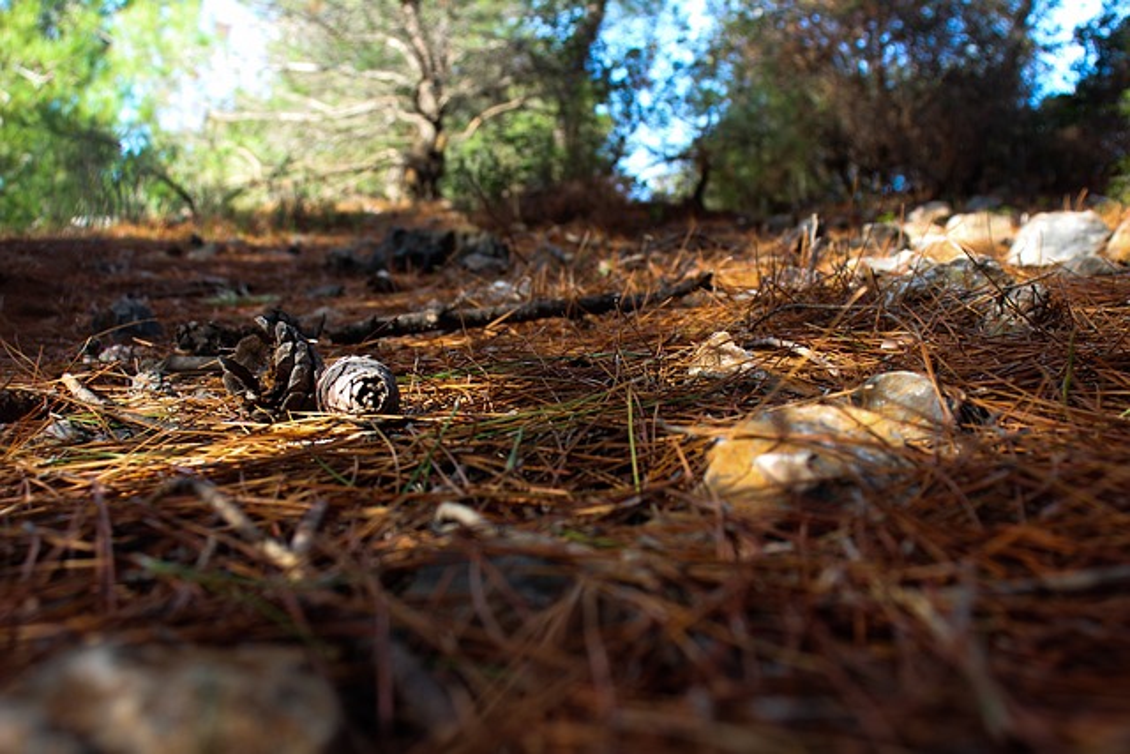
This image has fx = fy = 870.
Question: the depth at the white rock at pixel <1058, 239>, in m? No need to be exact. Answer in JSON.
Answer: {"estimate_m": 1.71}

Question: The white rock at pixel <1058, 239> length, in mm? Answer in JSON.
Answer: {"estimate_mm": 200}

